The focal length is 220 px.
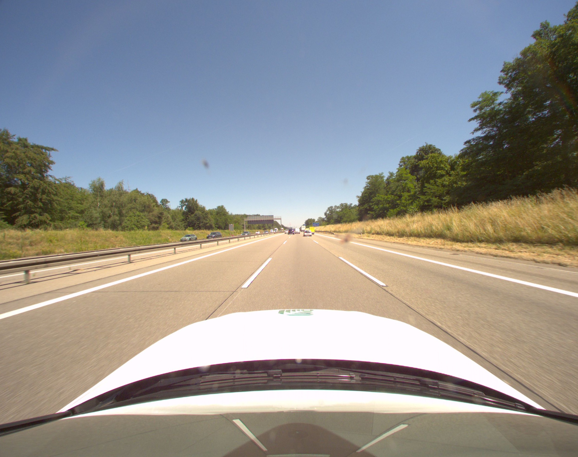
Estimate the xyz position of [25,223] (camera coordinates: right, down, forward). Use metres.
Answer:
(-46.32, -0.61, 37.42)

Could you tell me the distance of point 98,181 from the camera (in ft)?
162

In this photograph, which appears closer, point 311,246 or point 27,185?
point 311,246

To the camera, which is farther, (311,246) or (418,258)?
(311,246)

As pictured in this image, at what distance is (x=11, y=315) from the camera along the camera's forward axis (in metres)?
3.89

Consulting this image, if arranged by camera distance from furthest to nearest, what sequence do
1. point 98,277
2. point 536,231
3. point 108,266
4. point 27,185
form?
point 27,185, point 536,231, point 108,266, point 98,277

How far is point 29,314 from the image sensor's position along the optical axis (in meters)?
3.98

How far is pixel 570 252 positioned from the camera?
350 inches

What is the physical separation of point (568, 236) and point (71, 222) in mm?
61343

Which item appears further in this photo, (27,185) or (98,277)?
(27,185)

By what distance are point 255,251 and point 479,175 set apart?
3794cm

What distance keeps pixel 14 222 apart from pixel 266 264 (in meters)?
63.7

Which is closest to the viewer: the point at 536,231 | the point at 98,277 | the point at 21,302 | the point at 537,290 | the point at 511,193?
the point at 21,302

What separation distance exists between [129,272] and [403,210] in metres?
48.9

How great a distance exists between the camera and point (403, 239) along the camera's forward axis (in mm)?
22921

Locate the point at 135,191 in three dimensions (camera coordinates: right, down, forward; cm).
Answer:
(-4371, -991, 6006)

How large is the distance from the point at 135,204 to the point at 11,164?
23.2 m

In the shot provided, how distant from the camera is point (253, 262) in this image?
9.91m

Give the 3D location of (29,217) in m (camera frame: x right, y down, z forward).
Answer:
(-47.05, -1.75, 38.65)

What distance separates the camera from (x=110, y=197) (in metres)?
50.4

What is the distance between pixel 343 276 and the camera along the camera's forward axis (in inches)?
268

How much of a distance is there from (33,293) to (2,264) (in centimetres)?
164

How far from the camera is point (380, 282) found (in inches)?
235
